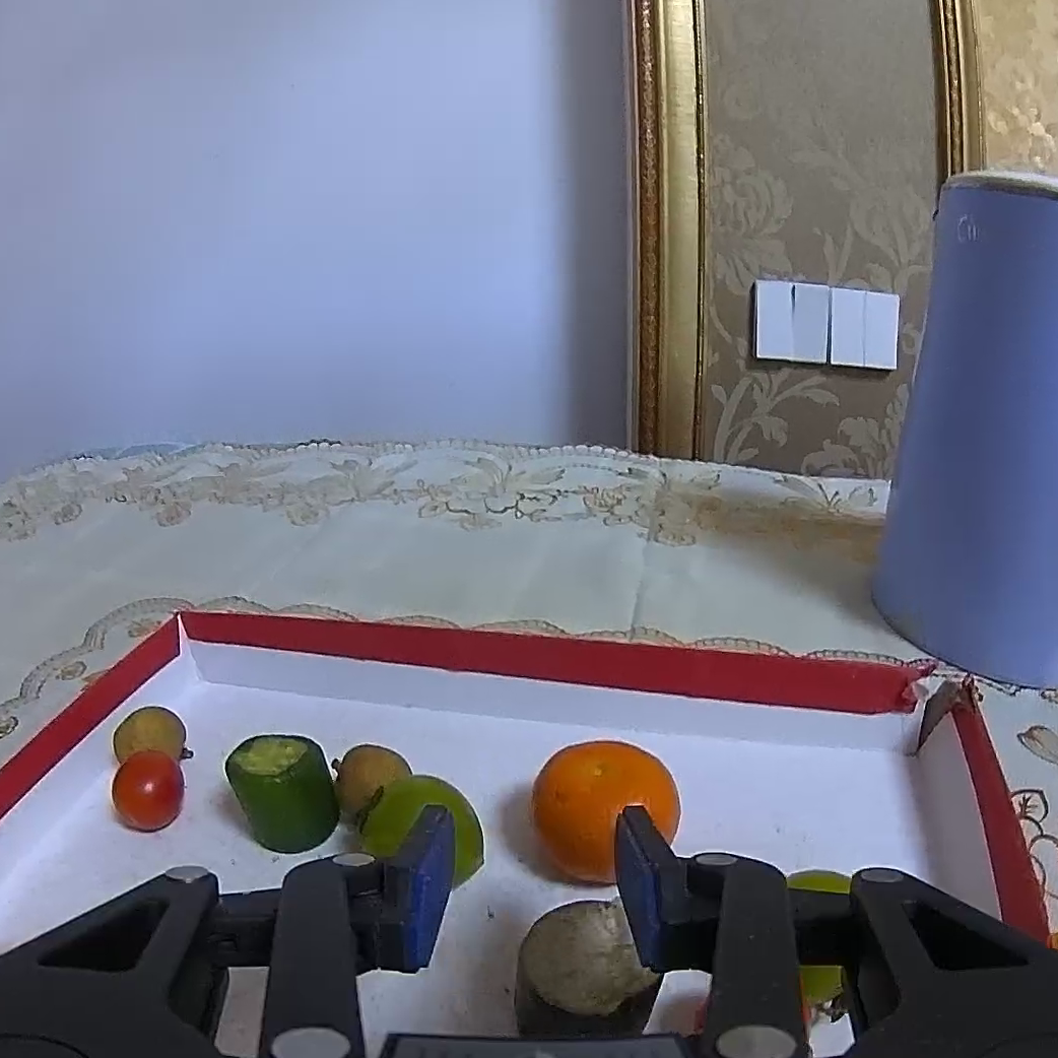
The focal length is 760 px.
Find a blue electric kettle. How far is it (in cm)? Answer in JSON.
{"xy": [1042, 434], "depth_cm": 25.8}
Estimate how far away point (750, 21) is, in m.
0.587
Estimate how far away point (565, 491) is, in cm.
51.5
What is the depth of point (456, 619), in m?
0.367
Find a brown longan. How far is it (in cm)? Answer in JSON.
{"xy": [148, 733], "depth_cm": 24.7}
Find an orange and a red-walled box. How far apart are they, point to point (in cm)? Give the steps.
Orange: pixel (595, 804), depth ≈ 20.6 cm
Red-walled box: pixel (544, 657), depth ≈ 27.9 cm
Difference in the image plane ≈ 4.1 cm
Depth difference = 27.9 − 20.6 = 7.3 cm
Total distance = √(difference in the image plane² + depth difference²) = √(4.1² + 7.3²) = 8.4 cm
